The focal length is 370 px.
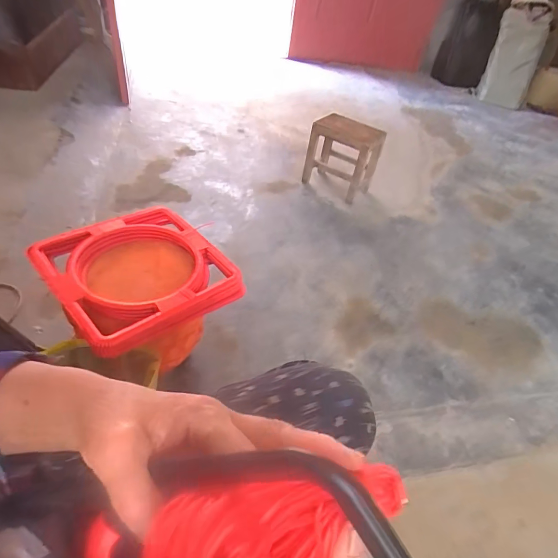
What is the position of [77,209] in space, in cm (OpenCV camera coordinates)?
(-74.5, -25.8, 136.1)

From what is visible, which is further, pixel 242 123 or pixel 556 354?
pixel 242 123

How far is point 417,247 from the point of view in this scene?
1556 millimetres

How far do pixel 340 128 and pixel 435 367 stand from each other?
3.272 feet

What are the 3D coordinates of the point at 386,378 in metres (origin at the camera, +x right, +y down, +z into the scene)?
(0.300, 0.278, 1.025)

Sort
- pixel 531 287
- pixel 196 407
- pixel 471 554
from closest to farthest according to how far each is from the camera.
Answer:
pixel 196 407, pixel 471 554, pixel 531 287

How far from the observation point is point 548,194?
6.337 feet

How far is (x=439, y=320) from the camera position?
1210 mm

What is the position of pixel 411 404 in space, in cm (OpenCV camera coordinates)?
(35.4, 33.3, 98.1)

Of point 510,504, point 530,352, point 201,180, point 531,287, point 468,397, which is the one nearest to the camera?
point 510,504

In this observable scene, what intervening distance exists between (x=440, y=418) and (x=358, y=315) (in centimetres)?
37.0

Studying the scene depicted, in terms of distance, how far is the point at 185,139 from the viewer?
200.5 cm

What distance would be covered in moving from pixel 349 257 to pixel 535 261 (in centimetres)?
79.3

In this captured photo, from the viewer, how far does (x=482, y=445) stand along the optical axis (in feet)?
2.905

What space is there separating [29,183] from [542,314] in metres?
1.935

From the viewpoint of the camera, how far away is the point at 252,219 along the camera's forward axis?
4.699 feet

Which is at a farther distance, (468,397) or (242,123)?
(242,123)

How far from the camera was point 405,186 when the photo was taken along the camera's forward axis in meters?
1.889

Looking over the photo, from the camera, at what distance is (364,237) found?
145.1 centimetres

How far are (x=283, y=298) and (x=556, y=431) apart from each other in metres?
0.804

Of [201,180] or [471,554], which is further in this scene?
[201,180]

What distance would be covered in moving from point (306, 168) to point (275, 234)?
1.334 ft

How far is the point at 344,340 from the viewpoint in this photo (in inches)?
42.43
